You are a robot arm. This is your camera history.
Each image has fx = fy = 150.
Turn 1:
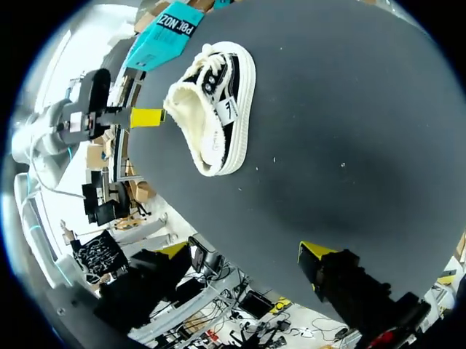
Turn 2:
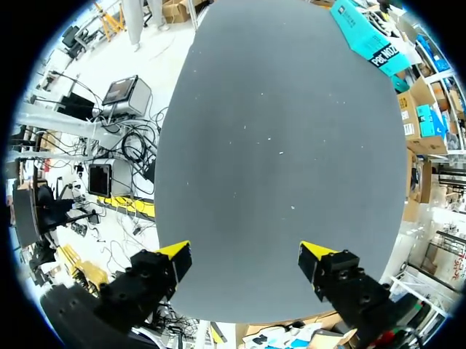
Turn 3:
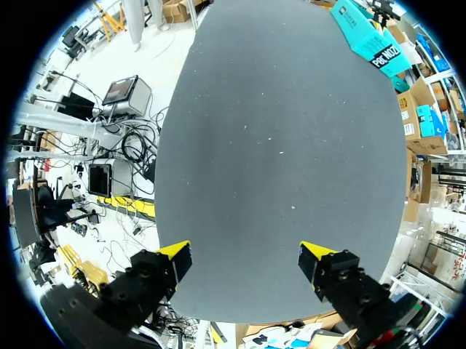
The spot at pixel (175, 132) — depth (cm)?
24.0 centimetres.

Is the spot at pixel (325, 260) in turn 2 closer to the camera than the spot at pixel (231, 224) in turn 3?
Yes.

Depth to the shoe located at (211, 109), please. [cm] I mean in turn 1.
17.5 centimetres.

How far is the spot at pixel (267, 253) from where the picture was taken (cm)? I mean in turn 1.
23.9 centimetres.

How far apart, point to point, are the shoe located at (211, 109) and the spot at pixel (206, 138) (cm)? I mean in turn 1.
7.5 centimetres.

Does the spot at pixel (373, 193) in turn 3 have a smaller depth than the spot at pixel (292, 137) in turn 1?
No.

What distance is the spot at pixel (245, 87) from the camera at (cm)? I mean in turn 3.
24.0 centimetres.

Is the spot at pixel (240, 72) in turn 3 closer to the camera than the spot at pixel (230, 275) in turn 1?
Yes.

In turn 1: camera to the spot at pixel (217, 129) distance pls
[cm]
19.3 centimetres.

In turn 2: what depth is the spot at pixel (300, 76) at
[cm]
24.3 centimetres.

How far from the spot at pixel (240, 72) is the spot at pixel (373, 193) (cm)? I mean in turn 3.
40.2 centimetres.

